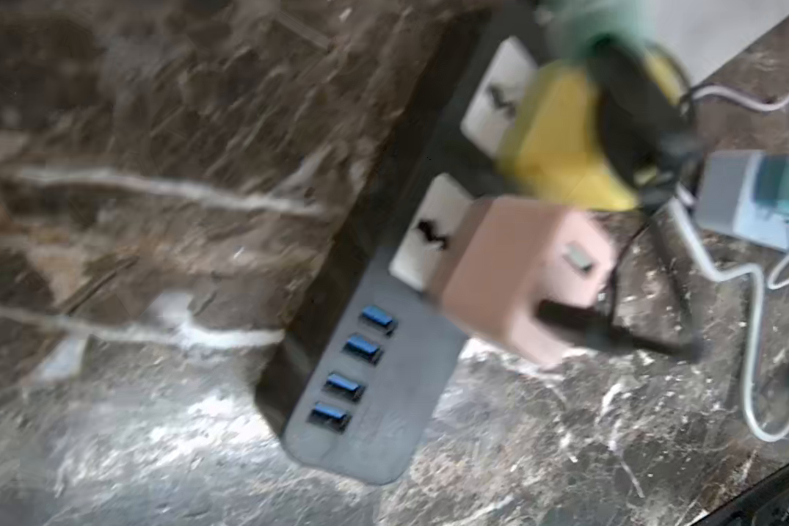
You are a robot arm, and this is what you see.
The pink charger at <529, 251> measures five centimetres across.
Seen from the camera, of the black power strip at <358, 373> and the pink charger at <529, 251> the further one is the black power strip.
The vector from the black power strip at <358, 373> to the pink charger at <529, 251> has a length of six centimetres.
